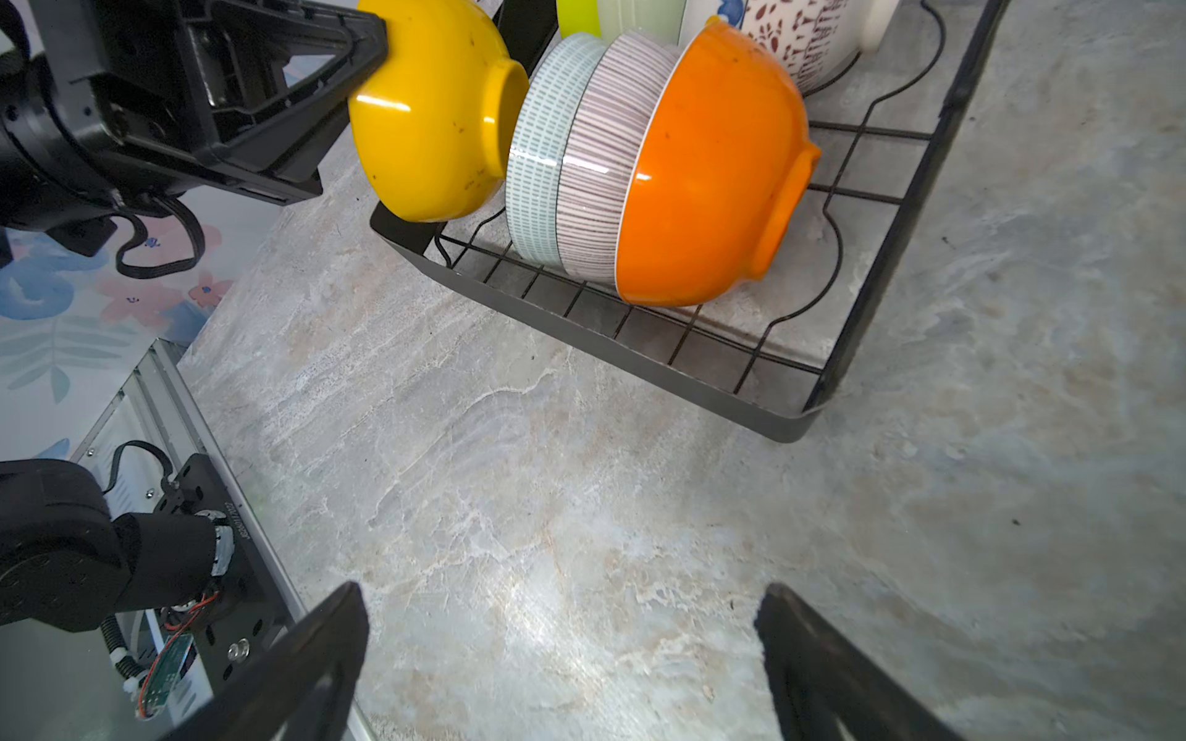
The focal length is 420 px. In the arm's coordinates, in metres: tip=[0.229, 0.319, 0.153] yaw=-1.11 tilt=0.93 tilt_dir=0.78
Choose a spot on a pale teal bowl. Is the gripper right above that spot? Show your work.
Pale teal bowl: pixel (542, 149)
Where the gripper would land: (671, 581)
Gap right in the image ≈ -0.025 m
Gap up in the image ≈ 0.171 m
Image right, in the arm's axes = (cos(yaw), sin(yaw)) = (cos(-1.11), sin(-1.11)) = (0.445, -0.896)
Image up, in the arm's axes = (-sin(yaw), cos(yaw)) = (0.896, 0.445)
Move = gap right × image right + gap up × image up = -0.025 × (0.445, -0.896) + 0.171 × (0.896, 0.445) = (0.142, 0.098) m
Goal = tip + move = (0.229, 0.319) + (0.142, 0.098) = (0.371, 0.417) m
Distance to move = √(0.142² + 0.098²) = 0.173 m
Lined up (within 0.02 m)? 0.173 ≥ 0.02, so no
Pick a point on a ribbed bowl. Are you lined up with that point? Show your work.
Ribbed bowl: pixel (601, 160)
Where the gripper would land: (671, 581)
Gap right in the image ≈ 0.003 m
Gap up in the image ≈ 0.158 m
Image right, in the arm's axes = (cos(yaw), sin(yaw)) = (cos(-1.11), sin(-1.11)) = (0.445, -0.896)
Image up, in the arm's axes = (-sin(yaw), cos(yaw)) = (0.896, 0.445)
Move = gap right × image right + gap up × image up = 0.003 × (0.445, -0.896) + 0.158 × (0.896, 0.445) = (0.143, 0.068) m
Goal = tip + move = (0.229, 0.319) + (0.143, 0.068) = (0.372, 0.387) m
Distance to move = √(0.143² + 0.068²) = 0.158 m
Lined up (within 0.02 m)? 0.158 ≥ 0.02, so no
